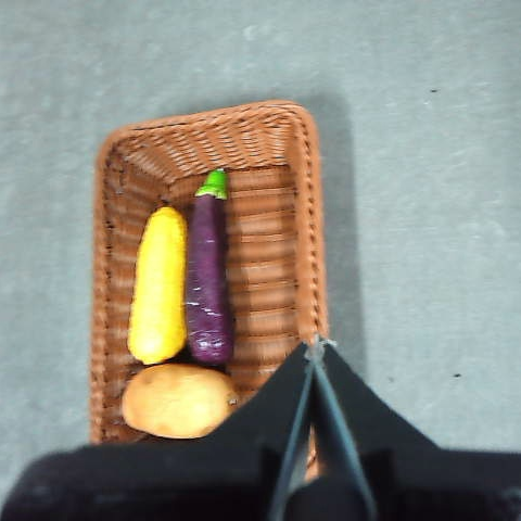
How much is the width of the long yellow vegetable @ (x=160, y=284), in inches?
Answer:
1.6 in.
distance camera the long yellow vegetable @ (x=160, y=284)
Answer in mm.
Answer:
398 mm.
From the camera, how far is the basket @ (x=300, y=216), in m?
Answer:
0.405 m.
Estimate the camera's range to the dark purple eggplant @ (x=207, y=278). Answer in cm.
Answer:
39.4 cm.
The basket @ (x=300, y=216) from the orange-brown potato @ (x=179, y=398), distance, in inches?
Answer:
6.7 in.
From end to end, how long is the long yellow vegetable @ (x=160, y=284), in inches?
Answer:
4.9 in.
